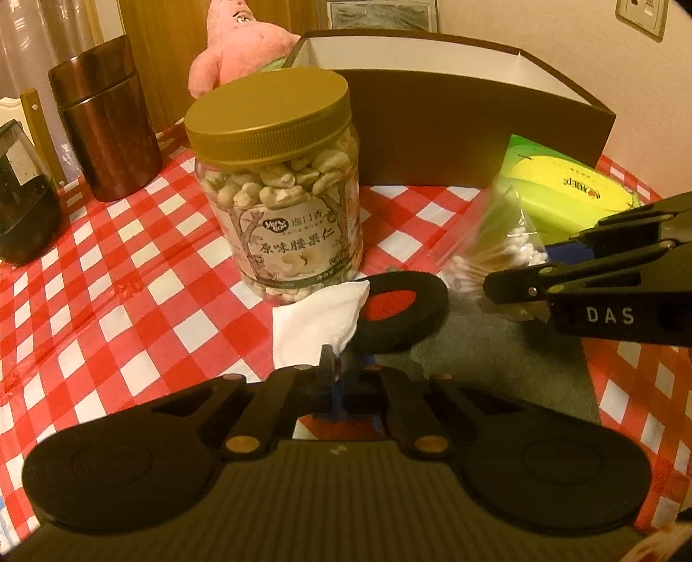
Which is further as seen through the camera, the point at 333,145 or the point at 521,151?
the point at 521,151

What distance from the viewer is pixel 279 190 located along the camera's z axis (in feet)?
0.508

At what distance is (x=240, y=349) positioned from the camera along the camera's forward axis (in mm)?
207

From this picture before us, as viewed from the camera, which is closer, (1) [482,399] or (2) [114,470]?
(2) [114,470]

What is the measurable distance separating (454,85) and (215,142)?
0.647ft

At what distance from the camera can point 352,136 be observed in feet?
0.564

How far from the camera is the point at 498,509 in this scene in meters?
0.037

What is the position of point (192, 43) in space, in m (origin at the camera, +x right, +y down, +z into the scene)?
(-0.234, -0.370, 0.381)

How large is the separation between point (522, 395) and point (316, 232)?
0.508 ft

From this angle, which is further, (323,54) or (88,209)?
(323,54)

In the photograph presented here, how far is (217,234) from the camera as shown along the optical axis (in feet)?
0.902

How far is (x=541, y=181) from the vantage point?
0.179 m

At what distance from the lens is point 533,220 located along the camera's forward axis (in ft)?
0.582

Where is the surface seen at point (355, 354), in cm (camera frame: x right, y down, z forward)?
(1.0, 4.6, 18.0)

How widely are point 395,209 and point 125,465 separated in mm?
276

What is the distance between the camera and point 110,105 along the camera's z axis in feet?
0.829

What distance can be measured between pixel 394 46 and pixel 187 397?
1.617 ft

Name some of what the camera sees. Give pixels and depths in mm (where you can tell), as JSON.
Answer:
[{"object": "cashew jar", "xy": [281, 195], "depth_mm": 154}, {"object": "dark glass jar", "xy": [22, 208]}, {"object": "grey cloth", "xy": [498, 359], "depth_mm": 172}, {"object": "white tissue", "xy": [320, 320], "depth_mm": 191}, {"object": "brown canister", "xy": [108, 121], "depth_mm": 262}, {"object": "black foam ring", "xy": [404, 315]}]
